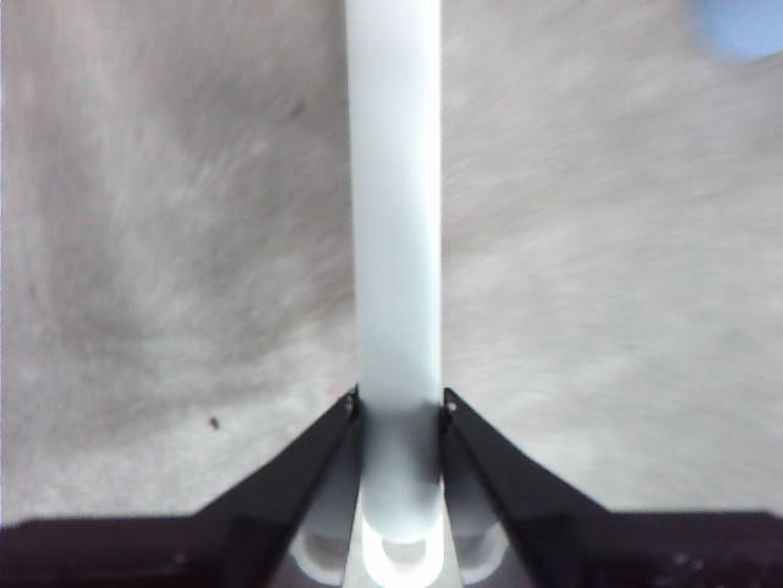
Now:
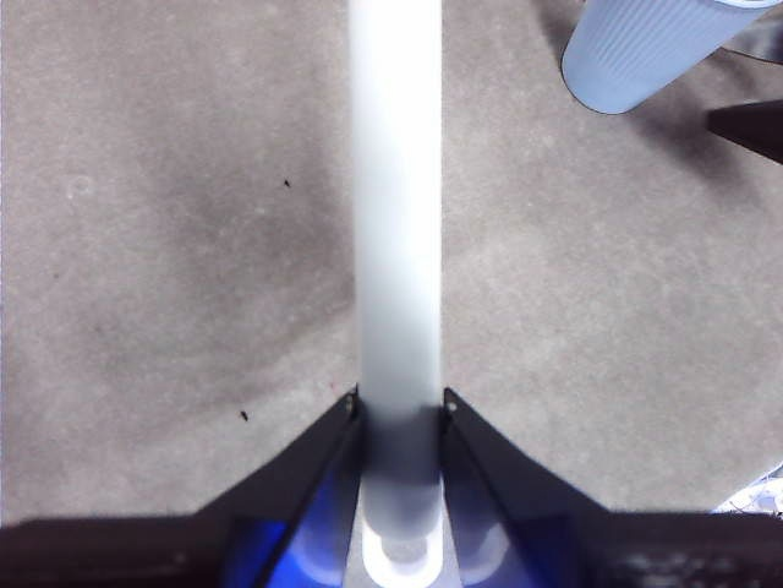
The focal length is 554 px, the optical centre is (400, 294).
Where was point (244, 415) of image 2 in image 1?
[213, 423]
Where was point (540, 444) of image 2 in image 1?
[579, 485]
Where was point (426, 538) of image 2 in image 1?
moved
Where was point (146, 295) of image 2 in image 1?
[95, 255]
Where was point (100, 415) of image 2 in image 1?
[29, 408]
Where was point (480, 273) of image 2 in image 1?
[531, 263]
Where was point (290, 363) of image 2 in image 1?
[278, 360]
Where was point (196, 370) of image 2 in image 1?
[156, 360]
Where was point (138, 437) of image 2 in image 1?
[77, 441]
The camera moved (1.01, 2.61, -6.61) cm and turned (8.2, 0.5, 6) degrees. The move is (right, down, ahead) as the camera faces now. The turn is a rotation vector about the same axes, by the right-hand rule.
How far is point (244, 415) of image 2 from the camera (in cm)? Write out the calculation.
In image 1: (213, 423)
Lens distortion: small
With the camera's turn undone = (213, 423) rotated by (-8.2, -0.5, -6) degrees = (218, 531)
Parallax in y = 531 - 415 = 116 px
Pixels from centre = 531 - 294 = 237 px
Depth = (focal length * move down - pixels from centre * move ahead) / parallax = (554 * 2.61 - 237 * (-6.61)) / 116 = (1445.94 - (-1566.57)) / 116 = 3012.51 / 116 = 26.0 cm
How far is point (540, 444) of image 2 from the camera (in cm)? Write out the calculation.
In image 1: (579, 485)
Lens distortion: small
With the camera's turn undone = (579, 485) rotated by (-8.2, -0.5, -6) degrees = (609, 557)
Parallax in y = 557 - 444 = 113 px
Pixels from centre = 557 - 294 = 263 px
Depth = (focal length * move down - pixels from centre * move ahead) / parallax = (554 * 2.61 - 263 * (-6.61)) / 113 = (1445.94 - (-1738.43)) / 113 = 3184.37 / 113 = 28.2 cm
